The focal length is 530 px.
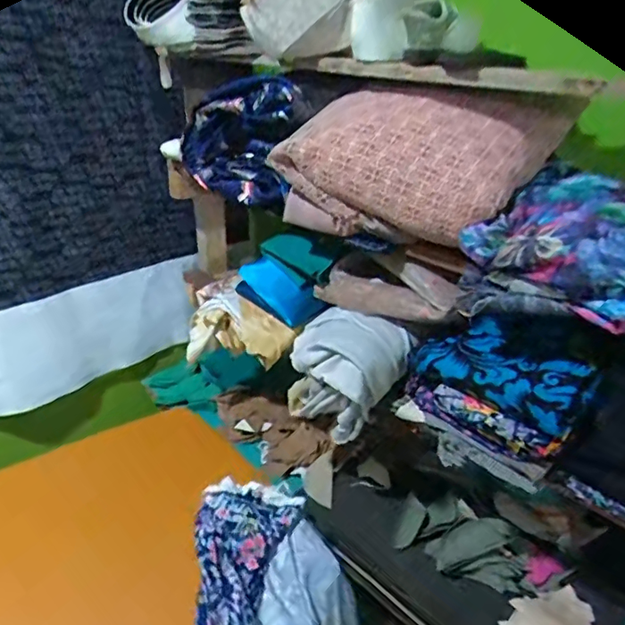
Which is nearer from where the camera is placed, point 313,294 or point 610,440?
point 610,440

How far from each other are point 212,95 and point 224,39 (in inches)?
3.64

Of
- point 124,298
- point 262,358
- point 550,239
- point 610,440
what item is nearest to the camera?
point 550,239

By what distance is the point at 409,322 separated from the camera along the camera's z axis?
30.19 inches

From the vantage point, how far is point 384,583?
79.0cm

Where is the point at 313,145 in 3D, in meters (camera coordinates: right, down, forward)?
(0.002, -0.220, 0.695)

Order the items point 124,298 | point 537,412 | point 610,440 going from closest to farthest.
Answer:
point 537,412
point 610,440
point 124,298

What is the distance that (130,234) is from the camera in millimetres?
1225

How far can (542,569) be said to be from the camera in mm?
800

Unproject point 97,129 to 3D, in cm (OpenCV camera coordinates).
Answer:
(-43.7, -37.4, 107.5)

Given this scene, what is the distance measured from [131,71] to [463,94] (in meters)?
0.738

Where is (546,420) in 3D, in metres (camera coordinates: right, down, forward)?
(0.263, 0.122, 0.592)

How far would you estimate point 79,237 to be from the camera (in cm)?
111.1

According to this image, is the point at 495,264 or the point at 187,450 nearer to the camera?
the point at 495,264

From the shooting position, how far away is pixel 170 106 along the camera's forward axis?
3.724 ft

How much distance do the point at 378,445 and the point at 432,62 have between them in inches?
26.25

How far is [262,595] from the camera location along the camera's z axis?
65.1 centimetres

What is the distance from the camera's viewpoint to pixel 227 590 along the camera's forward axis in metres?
0.631

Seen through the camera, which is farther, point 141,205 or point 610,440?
point 141,205

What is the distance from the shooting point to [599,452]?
26.77 inches

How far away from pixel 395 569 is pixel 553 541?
0.265 m

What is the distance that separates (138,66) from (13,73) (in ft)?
0.817

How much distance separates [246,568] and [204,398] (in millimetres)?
548
